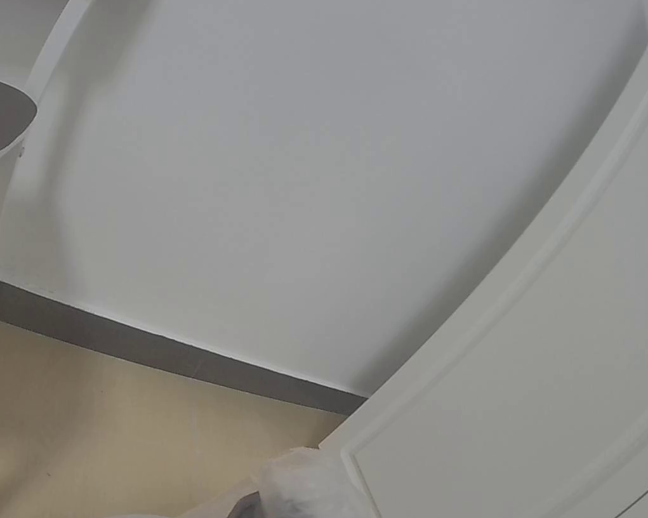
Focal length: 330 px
[request] quick q: the spot at pixel (180, 339) farther from cam than the spot at pixel (162, 47)?
[reply] yes
[request] quick q: the spot at pixel (317, 91) farther from cam than the spot at pixel (305, 268)?
[reply] no
[request] quick q: the spot at pixel (71, 361) farther from cam than the spot at pixel (275, 326)?
[reply] no
